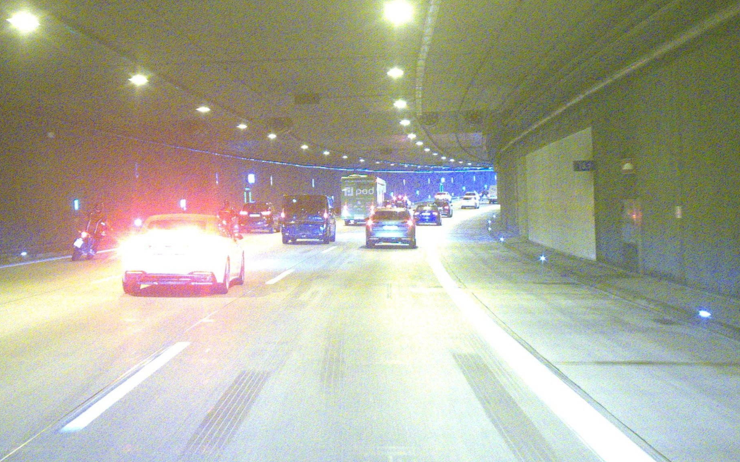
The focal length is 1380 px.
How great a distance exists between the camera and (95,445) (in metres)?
8.79

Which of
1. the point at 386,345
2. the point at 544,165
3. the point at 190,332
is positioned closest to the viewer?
the point at 386,345

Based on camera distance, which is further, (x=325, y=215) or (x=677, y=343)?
(x=325, y=215)

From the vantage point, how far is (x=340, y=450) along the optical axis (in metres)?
8.76

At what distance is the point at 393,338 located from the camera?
52.8 feet

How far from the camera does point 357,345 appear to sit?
1520 centimetres

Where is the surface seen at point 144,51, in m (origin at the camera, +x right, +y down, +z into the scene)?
(-5.05, -4.00, 30.95)

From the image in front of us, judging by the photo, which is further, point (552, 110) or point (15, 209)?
point (552, 110)

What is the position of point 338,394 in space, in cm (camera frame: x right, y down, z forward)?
(-26, 133, 1129)

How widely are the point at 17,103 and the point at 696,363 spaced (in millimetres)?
29740

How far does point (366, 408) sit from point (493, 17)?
56.9 feet

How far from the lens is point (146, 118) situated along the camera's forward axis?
5343 centimetres

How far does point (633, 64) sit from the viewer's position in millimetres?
29114

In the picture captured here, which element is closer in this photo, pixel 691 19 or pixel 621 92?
pixel 691 19

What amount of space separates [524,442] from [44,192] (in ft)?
116

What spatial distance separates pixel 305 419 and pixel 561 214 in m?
34.9

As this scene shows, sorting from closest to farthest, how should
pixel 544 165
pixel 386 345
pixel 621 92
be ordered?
pixel 386 345
pixel 621 92
pixel 544 165

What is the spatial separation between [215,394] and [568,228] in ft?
105

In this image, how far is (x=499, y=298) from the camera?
76.4 ft

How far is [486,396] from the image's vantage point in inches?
440

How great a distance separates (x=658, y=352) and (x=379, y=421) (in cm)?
562

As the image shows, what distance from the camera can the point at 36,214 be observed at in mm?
41854

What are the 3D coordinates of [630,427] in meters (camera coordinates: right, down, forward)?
(1.84, 1.37, 9.75)
